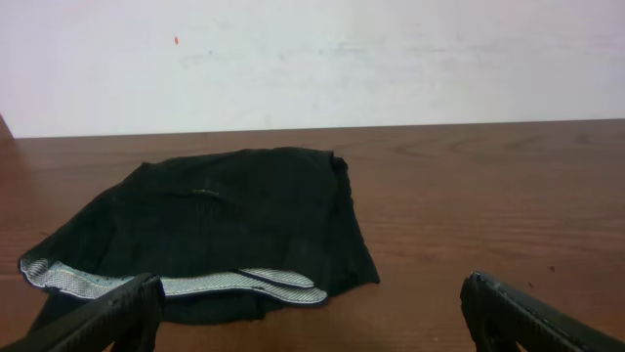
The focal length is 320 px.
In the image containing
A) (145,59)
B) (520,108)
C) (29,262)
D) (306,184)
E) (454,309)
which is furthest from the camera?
(520,108)

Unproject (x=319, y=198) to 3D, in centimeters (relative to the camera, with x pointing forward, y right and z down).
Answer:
(33.7, 0.5, 2.2)

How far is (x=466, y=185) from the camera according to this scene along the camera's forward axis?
1.437 ft

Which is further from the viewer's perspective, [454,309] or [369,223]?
[369,223]

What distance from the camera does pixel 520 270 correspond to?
309mm

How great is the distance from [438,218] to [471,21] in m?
0.36

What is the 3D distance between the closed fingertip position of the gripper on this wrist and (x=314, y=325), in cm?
19.2

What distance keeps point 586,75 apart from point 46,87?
97.6 cm

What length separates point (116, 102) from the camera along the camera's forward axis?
571 millimetres

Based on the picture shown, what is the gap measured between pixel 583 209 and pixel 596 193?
0.179 feet

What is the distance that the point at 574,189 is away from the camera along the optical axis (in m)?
0.42

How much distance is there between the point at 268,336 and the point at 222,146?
1.219ft

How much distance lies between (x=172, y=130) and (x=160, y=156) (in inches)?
3.85

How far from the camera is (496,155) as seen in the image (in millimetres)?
507

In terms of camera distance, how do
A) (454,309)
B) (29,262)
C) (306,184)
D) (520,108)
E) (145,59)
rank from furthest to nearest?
(520,108), (145,59), (306,184), (454,309), (29,262)

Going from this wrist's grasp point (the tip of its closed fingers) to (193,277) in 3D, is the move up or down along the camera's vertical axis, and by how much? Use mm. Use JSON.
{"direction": "down", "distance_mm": 44}

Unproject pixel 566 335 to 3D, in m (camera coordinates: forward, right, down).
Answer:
(0.062, 0.050, 0.031)

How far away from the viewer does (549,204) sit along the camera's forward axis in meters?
0.40

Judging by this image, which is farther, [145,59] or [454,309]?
[145,59]

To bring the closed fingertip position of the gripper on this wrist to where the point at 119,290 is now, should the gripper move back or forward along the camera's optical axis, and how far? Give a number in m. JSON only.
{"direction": "back", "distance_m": 0.020}

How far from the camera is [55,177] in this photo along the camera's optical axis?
1.565 feet

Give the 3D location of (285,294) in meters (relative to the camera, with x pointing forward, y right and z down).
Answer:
(0.261, -0.024, 0.097)

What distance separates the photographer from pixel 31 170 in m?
0.50

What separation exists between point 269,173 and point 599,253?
36.1cm

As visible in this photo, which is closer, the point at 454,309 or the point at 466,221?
the point at 454,309

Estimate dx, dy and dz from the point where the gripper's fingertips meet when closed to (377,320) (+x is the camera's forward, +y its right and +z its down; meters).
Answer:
(0.172, 0.054, 0.088)

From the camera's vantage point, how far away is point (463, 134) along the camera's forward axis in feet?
1.90
